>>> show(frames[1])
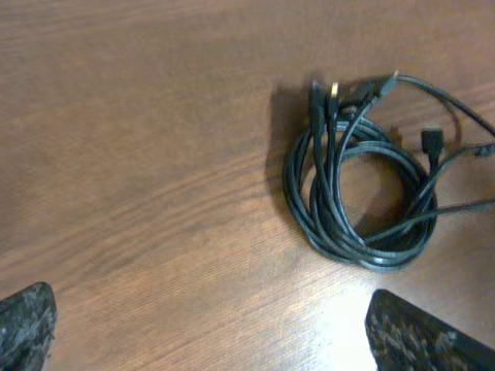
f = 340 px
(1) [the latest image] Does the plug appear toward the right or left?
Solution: right
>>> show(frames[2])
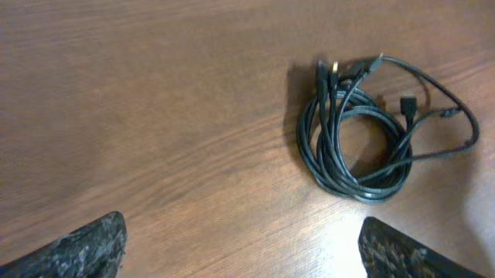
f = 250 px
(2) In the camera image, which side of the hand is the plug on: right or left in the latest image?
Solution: right
